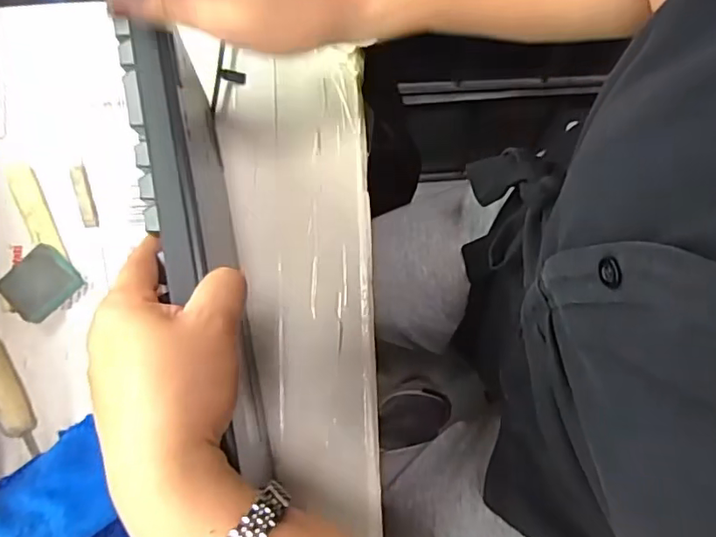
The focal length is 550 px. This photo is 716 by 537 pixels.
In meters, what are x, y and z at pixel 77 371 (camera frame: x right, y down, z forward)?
(-0.207, 0.076, 0.428)

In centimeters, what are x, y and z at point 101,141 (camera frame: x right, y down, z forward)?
(-20.7, -10.4, 46.8)

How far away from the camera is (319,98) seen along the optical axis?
45.9 cm

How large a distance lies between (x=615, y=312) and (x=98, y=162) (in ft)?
1.361

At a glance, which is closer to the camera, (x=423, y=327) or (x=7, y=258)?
(x=7, y=258)

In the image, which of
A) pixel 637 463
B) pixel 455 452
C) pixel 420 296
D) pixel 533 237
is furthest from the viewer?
pixel 420 296

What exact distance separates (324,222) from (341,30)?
0.554 ft

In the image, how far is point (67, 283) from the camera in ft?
1.436

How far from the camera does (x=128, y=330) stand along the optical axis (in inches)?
10.30

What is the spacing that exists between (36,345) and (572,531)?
418 mm

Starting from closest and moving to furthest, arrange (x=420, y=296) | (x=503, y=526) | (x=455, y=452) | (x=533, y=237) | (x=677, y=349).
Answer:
(x=677, y=349)
(x=533, y=237)
(x=503, y=526)
(x=455, y=452)
(x=420, y=296)

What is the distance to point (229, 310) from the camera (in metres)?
0.277

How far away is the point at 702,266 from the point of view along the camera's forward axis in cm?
16.9

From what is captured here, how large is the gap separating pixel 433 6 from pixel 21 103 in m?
0.362

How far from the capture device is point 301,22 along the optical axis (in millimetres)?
296

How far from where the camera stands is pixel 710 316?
169mm

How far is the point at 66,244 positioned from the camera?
0.453 m

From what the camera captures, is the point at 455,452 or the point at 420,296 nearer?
the point at 455,452

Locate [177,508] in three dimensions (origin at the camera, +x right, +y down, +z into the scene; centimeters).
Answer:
(-7.0, 9.3, 22.2)

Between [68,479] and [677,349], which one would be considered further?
[68,479]

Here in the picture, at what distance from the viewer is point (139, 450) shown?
0.769 feet

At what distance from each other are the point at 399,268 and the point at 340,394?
184 millimetres

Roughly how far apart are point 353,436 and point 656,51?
12.24 inches
